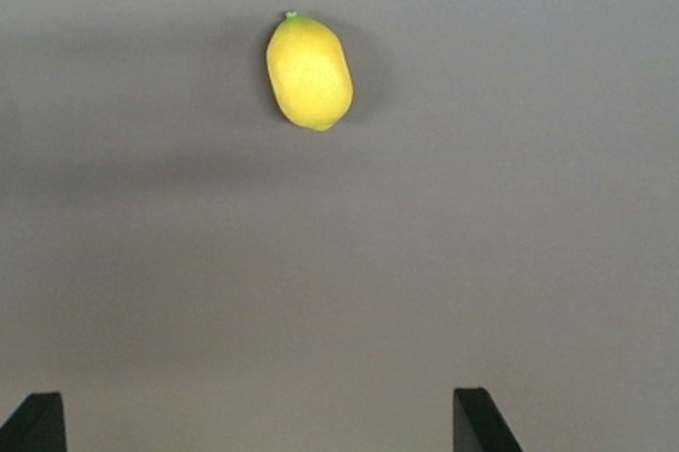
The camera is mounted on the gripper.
Camera view: the lemon seen at (x=306, y=60) left or right of the gripper? Use a full sentence.
With the gripper as reference, the lemon seen at (x=306, y=60) sits to the right.
find the forward offset of the lemon seen at (x=306, y=60) from the fingertips along the gripper's pointing direction
Use a full sentence.
Ignoring sideways offset, the lemon seen at (x=306, y=60) is ahead of the fingertips along the approach axis by 32.6 cm.
In image space from the wrist cam, does the gripper go up or down toward the lemon seen at (x=306, y=60)? Use a full sentence.
In the gripper's camera frame, the direction toward the lemon seen at (x=306, y=60) is up.
